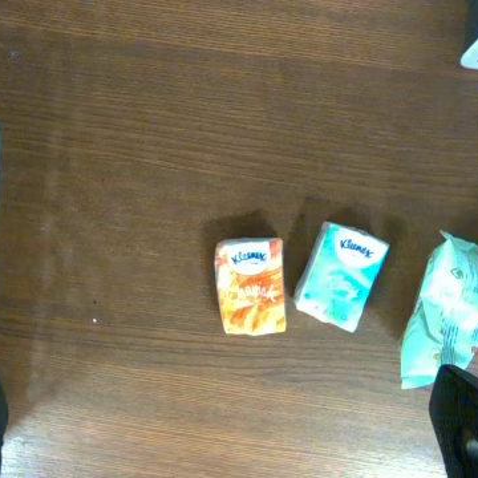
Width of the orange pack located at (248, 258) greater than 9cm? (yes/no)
No.
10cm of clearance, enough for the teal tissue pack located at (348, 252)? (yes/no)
Yes.
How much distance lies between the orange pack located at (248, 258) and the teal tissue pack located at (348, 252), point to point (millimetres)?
That's roughly 78mm.
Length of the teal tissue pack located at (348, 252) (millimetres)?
Looks like 78mm.
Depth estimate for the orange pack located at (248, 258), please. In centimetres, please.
Somewhere near 34.5cm.
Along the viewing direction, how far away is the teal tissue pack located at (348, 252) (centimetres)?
The depth is 33.8cm.
